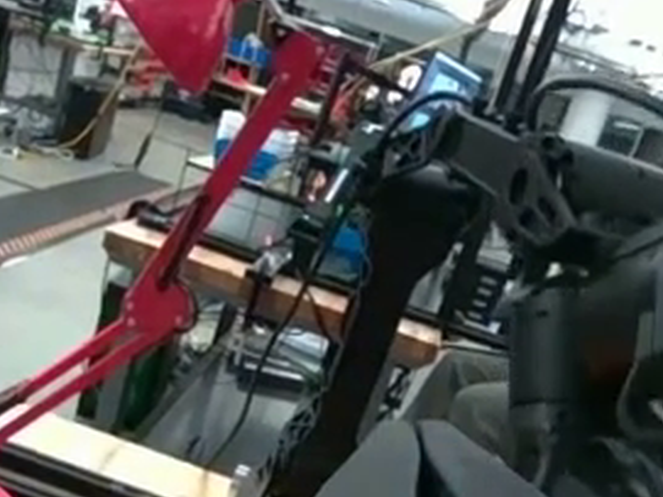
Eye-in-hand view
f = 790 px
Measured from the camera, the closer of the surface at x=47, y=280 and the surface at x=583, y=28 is the surface at x=47, y=280.
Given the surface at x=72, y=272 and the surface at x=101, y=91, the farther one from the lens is the surface at x=101, y=91.
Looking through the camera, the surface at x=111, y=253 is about 1.80 metres away.
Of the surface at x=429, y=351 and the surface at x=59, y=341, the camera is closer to the surface at x=429, y=351.
